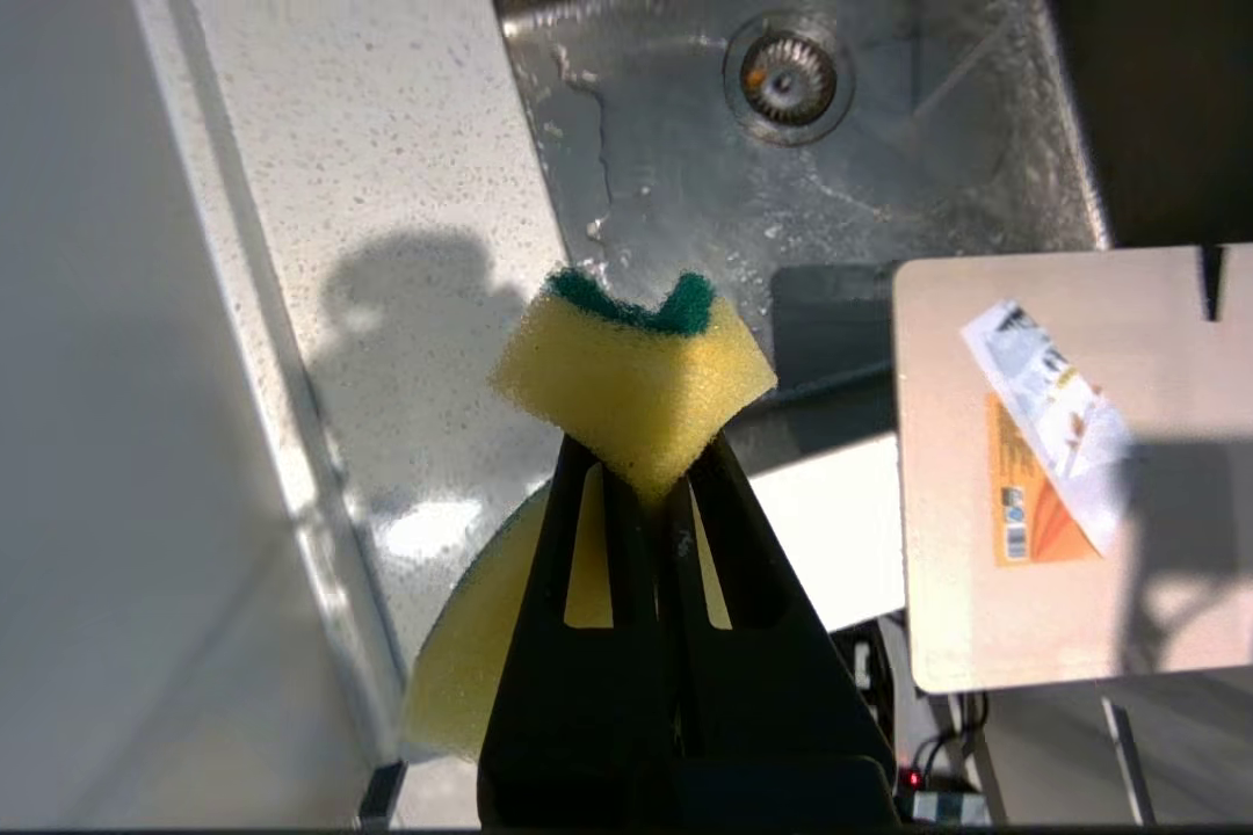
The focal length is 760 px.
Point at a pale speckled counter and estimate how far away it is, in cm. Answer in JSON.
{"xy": [391, 174], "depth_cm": 39.7}
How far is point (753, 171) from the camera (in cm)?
64.3
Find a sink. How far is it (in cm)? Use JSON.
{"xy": [1005, 174], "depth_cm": 65.8}
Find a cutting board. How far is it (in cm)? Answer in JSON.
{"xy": [1170, 546], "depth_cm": 44.3}
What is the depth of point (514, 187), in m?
0.403
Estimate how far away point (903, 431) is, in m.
0.422
